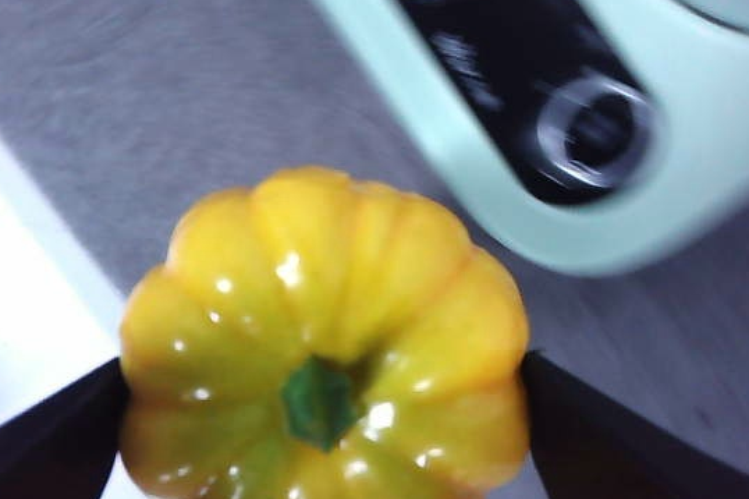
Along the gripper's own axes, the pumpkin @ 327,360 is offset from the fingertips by 0.0 cm to the left, 1.7 cm up and 2.0 cm back.
